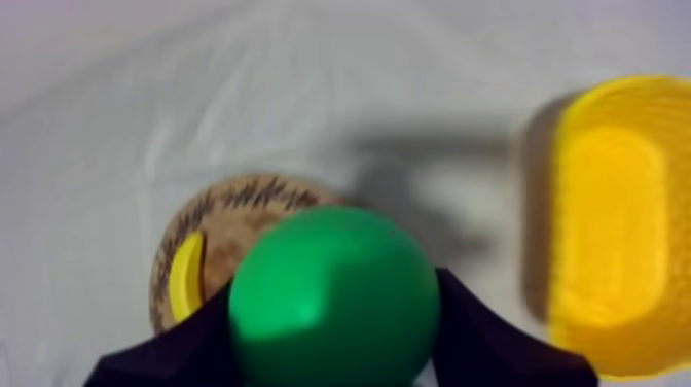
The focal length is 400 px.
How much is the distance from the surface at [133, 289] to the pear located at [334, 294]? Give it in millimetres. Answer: roughly 459 mm
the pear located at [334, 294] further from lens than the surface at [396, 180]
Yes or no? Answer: No
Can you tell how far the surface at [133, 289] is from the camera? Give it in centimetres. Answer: It's about 44.4 cm away.
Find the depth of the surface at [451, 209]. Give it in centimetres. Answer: The depth is 35.6 cm.
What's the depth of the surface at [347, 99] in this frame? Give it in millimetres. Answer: It's about 386 mm away.
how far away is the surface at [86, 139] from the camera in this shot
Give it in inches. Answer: Approximately 18.8 in.
